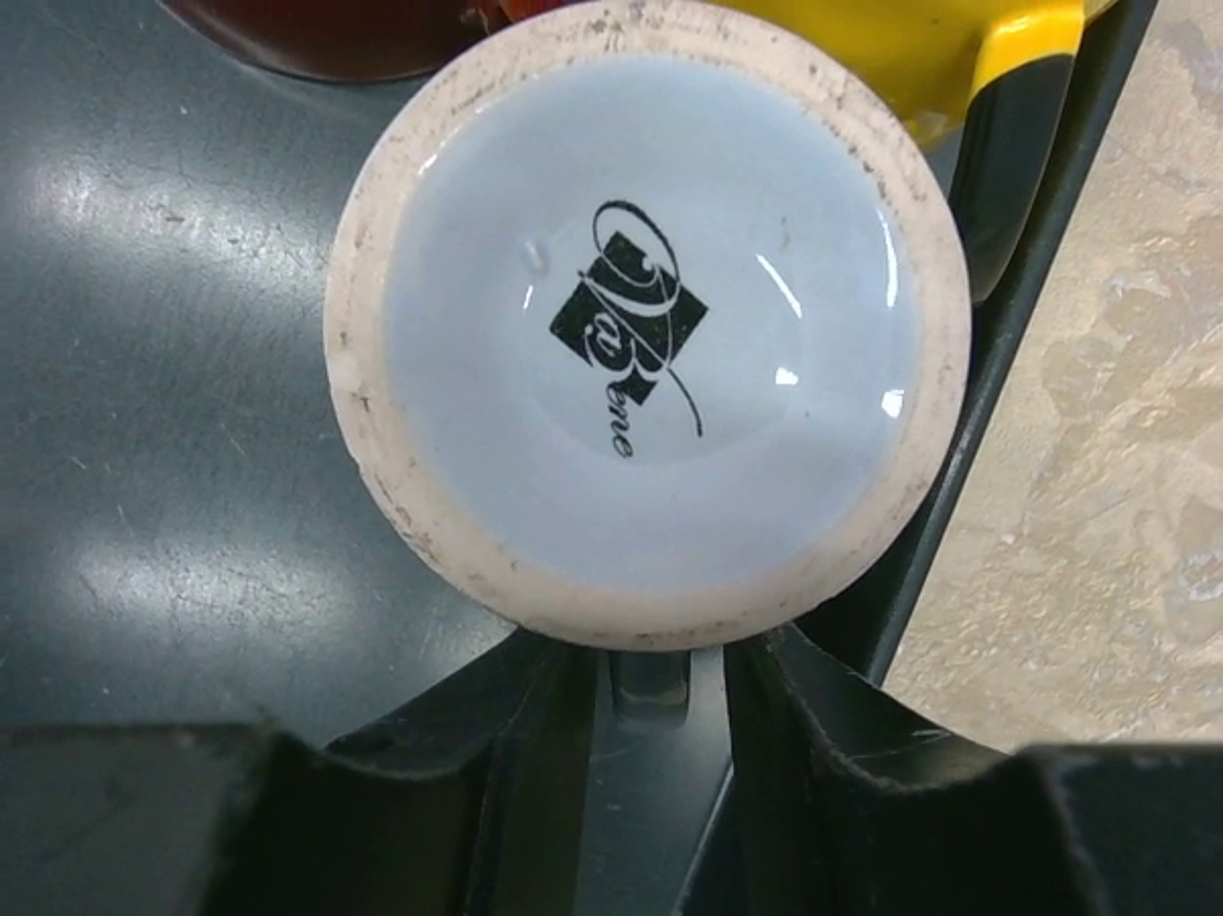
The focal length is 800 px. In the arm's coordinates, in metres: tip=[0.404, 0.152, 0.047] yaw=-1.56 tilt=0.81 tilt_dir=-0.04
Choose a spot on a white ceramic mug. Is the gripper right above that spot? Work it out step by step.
White ceramic mug: pixel (647, 313)
Going straight down, the gripper lands at: (651, 569)
Error right in the picture: about -0.005 m
Error up in the picture: about 0.042 m
Picture right, in the arm's axes = (cos(yaw), sin(yaw)) = (cos(-1.56), sin(-1.56)) = (0.011, -1.000)
Picture up, in the arm's axes = (-sin(yaw), cos(yaw)) = (1.000, 0.011)
Move = error right * picture right + error up * picture up = -0.005 * (0.011, -1.000) + 0.042 * (1.000, 0.011) = (0.042, 0.005) m
Goal = tip + move = (0.404, 0.152) + (0.042, 0.005) = (0.446, 0.157) m
Length of the move = sqrt(0.042^2 + 0.005^2) = 0.042 m
Lined up (within 0.02 m)? 0.042 >= 0.02, so no
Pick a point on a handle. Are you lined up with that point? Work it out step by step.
Handle: pixel (1026, 51)
Going straight down, the gripper lands at: (651, 569)
Error right in the picture: about 0.044 m
Error up in the picture: about 0.079 m
Picture right, in the arm's axes = (cos(yaw), sin(yaw)) = (cos(-1.56), sin(-1.56)) = (0.011, -1.000)
Picture up, in the arm's axes = (-sin(yaw), cos(yaw)) = (1.000, 0.011)
Move = error right * picture right + error up * picture up = 0.044 * (0.011, -1.000) + 0.079 * (1.000, 0.011) = (0.079, -0.043) m
Goal = tip + move = (0.404, 0.152) + (0.079, -0.043) = (0.483, 0.109) m
Length of the move = sqrt(0.079^2 + (-0.043)^2) = 0.090 m
Lined up (within 0.02 m)? 0.090 >= 0.02, so no
